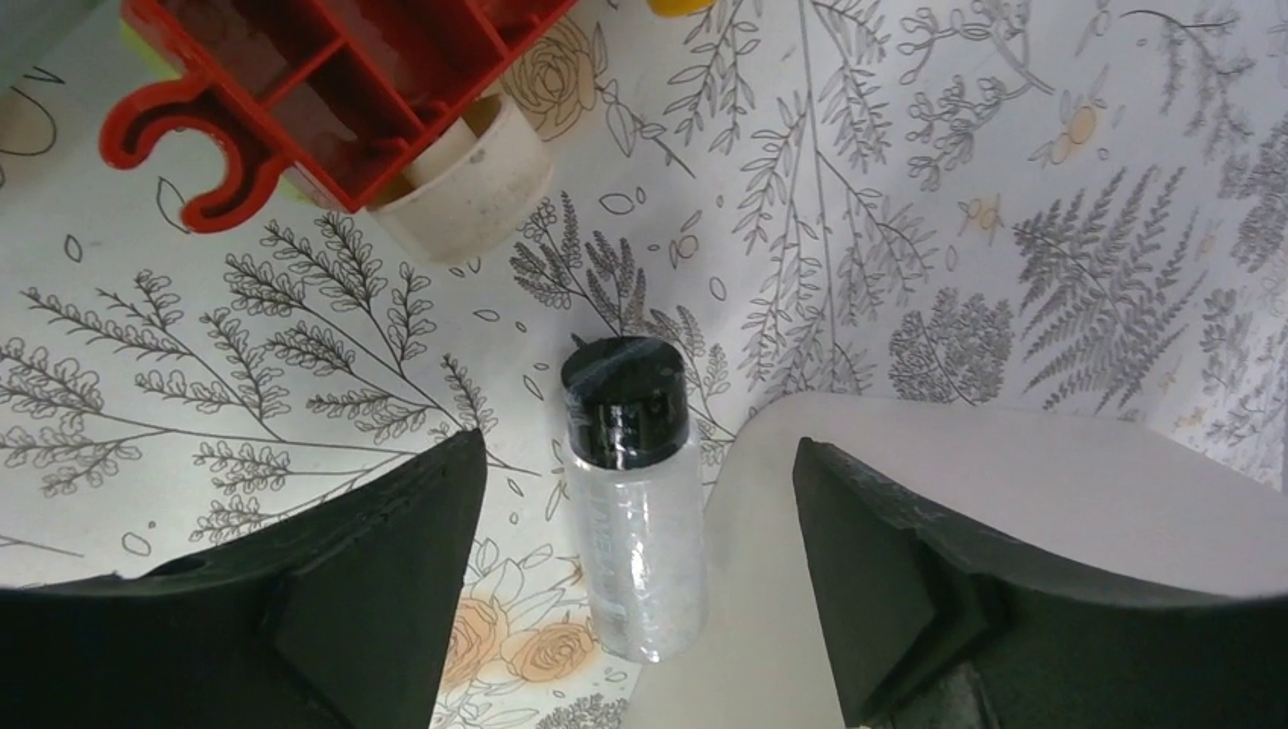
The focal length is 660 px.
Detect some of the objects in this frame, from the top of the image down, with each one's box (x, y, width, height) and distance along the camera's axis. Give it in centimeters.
yellow plastic object: [120, 21, 197, 186]; 10.7 cm
clear bottle with black cap: [562, 337, 146, 325]; 15.2 cm

